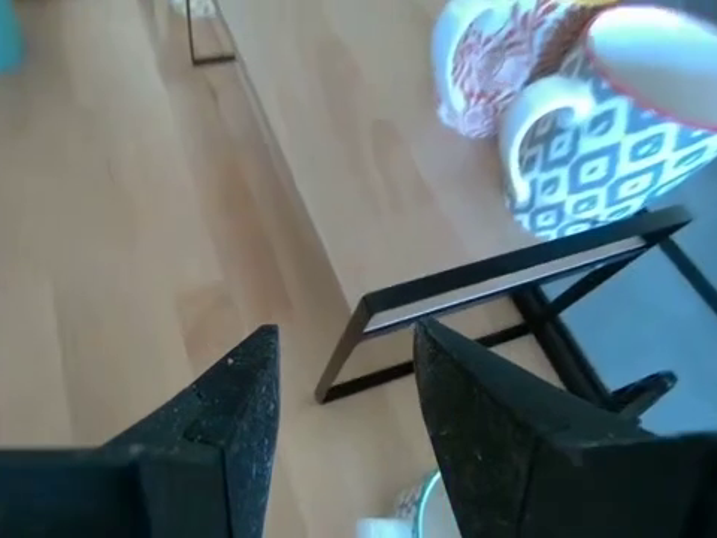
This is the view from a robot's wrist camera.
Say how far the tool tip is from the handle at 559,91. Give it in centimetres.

18.3 cm

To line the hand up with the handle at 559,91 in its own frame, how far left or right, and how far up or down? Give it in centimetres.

Right by 10.8 cm, up by 5.4 cm

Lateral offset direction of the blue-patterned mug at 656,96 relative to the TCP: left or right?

Right

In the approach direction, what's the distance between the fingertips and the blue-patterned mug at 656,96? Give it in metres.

0.136 m

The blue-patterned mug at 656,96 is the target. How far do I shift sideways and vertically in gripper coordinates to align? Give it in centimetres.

Right by 15.1 cm, up by 5.2 cm

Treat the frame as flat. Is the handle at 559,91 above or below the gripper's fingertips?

Above

